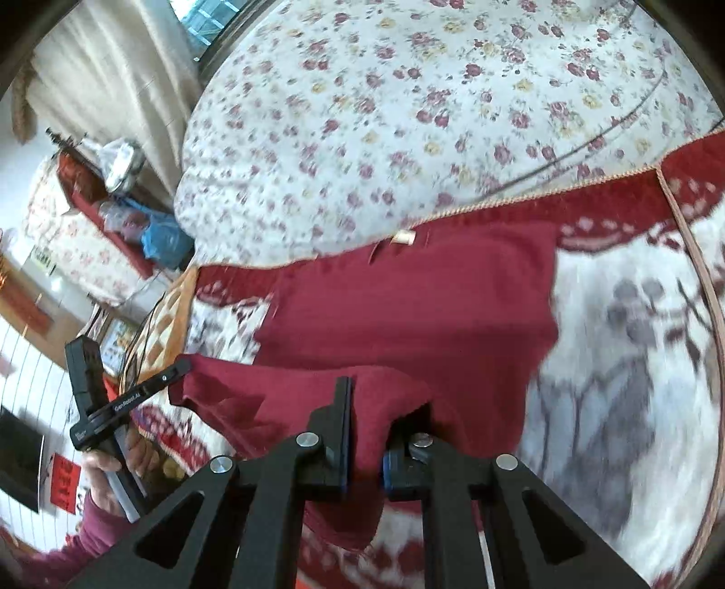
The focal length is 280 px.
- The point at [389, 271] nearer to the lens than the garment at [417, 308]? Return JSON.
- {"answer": false}
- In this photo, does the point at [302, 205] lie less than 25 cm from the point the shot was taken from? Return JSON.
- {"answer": false}
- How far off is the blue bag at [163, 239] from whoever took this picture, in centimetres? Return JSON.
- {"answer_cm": 90.6}
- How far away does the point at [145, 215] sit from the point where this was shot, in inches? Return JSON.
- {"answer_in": 33.7}
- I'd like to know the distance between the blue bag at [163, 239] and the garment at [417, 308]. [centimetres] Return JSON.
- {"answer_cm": 110.6}
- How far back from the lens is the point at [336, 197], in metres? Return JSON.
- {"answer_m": 0.467}
